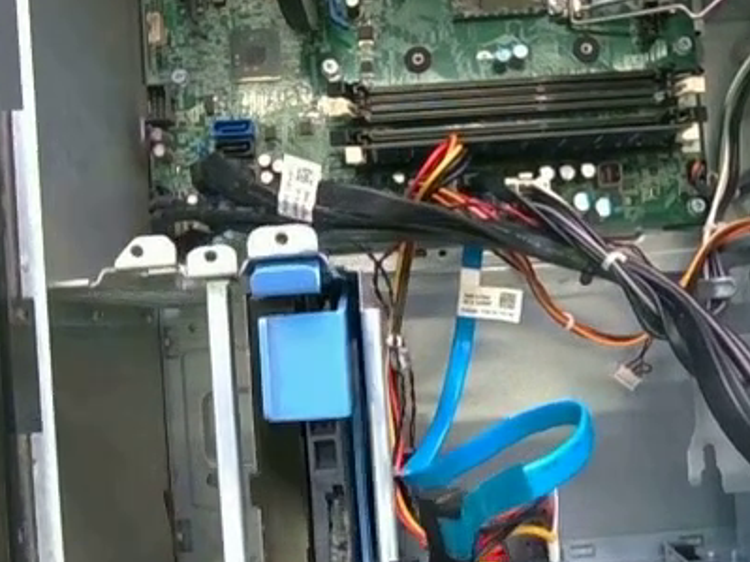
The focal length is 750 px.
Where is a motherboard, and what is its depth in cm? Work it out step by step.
Position in the image: (354, 8)
Edge pixels: (145, 40), (696, 40)
Size in the image = 696 - 145 = 551 px
Real size ≈ 24.3 cm
Distance = focal length × real size / size in the image = 750 × 24.3 / 551 = 33.1 cm
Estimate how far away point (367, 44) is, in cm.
33.0
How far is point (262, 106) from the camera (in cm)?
32.8
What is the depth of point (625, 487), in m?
0.343
